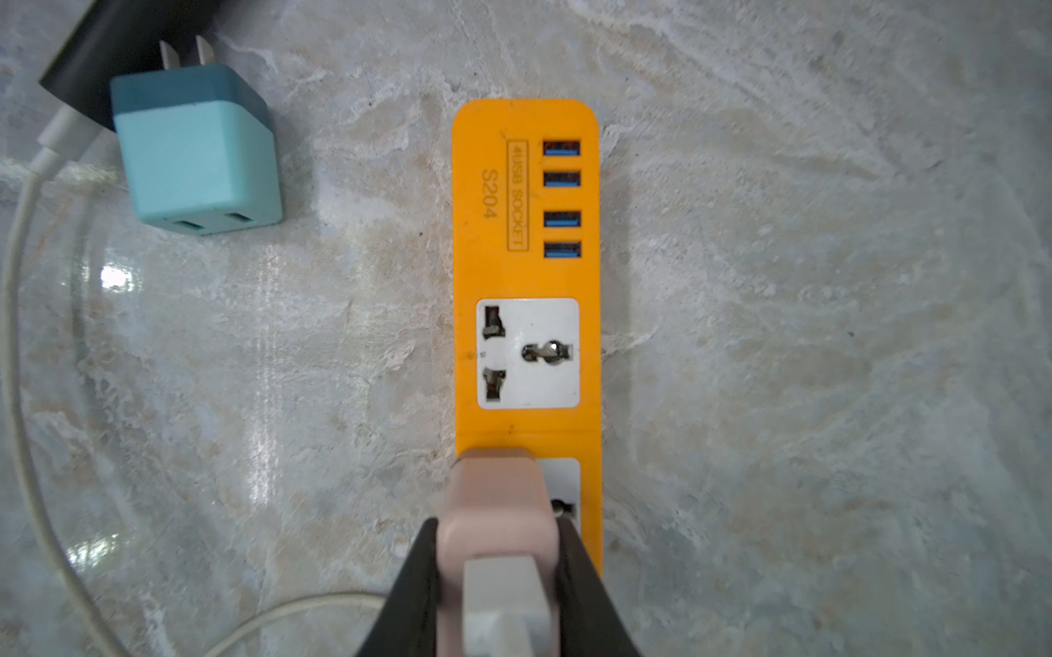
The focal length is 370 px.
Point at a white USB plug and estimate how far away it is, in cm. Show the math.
Position in the image: (503, 603)
Edge pixels: (462, 606), (550, 606)
Size in pixels = 550 - 462 = 88 px
True size: about 1.5 cm
Depth = focal length * true size / size in pixels = 370 * 1.5 / 88 = 6.3 cm
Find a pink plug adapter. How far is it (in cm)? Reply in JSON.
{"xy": [491, 511], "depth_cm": 7.9}
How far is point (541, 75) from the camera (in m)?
0.150
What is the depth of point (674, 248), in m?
0.153
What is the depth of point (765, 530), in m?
0.157
